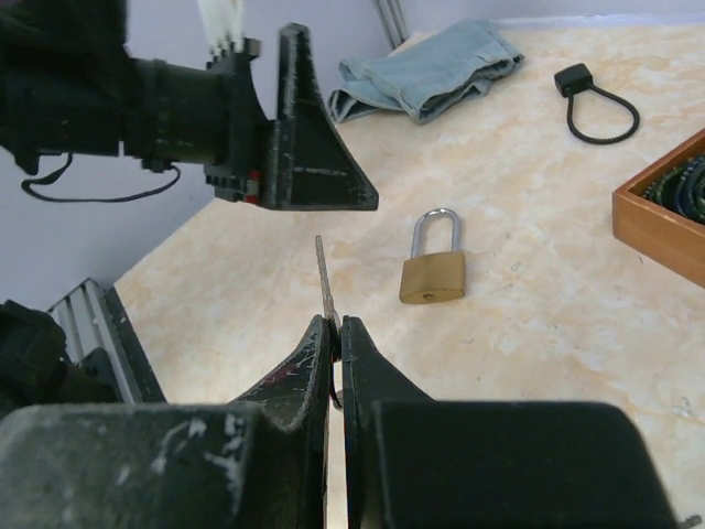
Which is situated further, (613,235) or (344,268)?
(344,268)

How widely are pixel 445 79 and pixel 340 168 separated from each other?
1.217ft

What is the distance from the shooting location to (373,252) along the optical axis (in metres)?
0.457

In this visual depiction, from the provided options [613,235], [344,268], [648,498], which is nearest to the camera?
[648,498]

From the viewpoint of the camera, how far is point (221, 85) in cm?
25.2

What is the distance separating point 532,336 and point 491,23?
55.3cm

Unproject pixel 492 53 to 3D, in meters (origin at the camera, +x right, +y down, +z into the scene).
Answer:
(0.185, -0.282, 0.563)

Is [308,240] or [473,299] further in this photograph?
[308,240]

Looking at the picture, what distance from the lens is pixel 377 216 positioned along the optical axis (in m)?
0.495

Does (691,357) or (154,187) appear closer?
(691,357)

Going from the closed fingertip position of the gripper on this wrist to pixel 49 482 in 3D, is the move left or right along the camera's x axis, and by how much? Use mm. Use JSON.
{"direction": "left", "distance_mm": 18}

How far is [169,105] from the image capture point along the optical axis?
0.236 meters

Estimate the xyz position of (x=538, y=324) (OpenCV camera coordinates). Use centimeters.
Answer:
(14.1, 4.3, 32.6)

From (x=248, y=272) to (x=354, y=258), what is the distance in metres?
0.146

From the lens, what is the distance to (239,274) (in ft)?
1.751

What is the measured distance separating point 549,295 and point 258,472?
0.346 m

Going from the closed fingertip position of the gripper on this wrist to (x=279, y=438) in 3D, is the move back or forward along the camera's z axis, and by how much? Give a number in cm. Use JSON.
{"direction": "back", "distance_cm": 11.0}

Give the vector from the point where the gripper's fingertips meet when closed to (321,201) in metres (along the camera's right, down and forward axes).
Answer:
(-0.016, -0.062, 0.120)

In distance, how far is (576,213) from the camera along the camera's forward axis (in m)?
0.379

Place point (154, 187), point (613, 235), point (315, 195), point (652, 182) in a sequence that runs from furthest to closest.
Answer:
point (154, 187), point (613, 235), point (652, 182), point (315, 195)

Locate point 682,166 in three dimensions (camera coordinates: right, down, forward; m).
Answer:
(0.240, -0.073, 0.310)

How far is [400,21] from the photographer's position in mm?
832

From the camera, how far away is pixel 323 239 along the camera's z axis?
20.05 inches

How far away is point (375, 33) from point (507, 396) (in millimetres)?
772

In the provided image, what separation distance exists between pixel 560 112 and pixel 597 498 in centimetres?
53.3

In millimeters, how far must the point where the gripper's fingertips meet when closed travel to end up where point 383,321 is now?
246

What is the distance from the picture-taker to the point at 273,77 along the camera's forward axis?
0.756 metres
